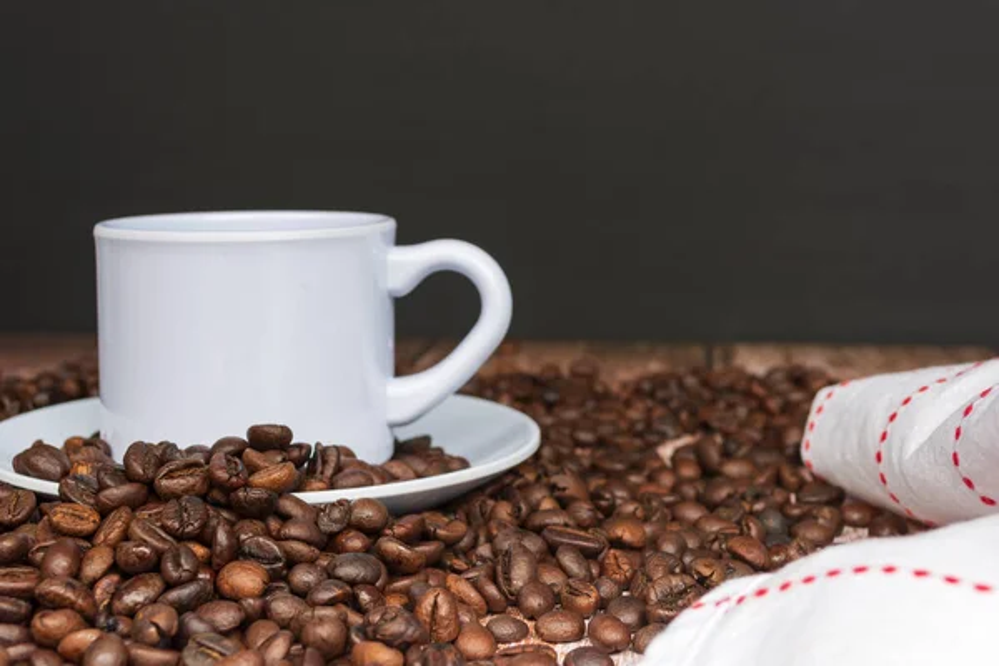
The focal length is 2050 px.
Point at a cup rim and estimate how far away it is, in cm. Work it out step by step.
Position in the image: (240, 227)
Opposite edges: (94, 230), (393, 223)
Size in the image = sqrt((393 - 94)^2 + (230 - 223)^2) = 299 px
Actual size: about 6.6 cm
Distance = focal length * actual size / size in the image = 2050 * 6.6 / 299 = 45.3 cm
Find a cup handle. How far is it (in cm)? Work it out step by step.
Position in the image: (473, 342)
Opposite edges: (418, 417), (463, 242)
Size in the image = sqrt((463 - 418)^2 + (417 - 242)^2) = 181 px
Actual size: about 3.9 cm
Distance = focal length * actual size / size in the image = 2050 * 3.9 / 181 = 44.2 cm
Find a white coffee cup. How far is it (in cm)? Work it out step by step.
Position in the image: (273, 325)
Opposite edges: (100, 328), (506, 322)
Size in the image = sqrt((506 - 100)^2 + (328 - 322)^2) = 406 px
Actual size: about 8.4 cm
Distance = focal length * actual size / size in the image = 2050 * 8.4 / 406 = 42.4 cm
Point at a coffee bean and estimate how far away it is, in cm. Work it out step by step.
Position in the image: (395, 628)
Opposite edges: (365, 620), (428, 636)
Size in the image = sqrt((428 - 365)^2 + (636 - 620)^2) = 65 px
Actual size: about 1.2 cm
Distance = focal length * actual size / size in the image = 2050 * 1.2 / 65 = 37.8 cm
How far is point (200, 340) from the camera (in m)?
0.422
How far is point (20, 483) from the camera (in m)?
0.406
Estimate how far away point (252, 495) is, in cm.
39.2
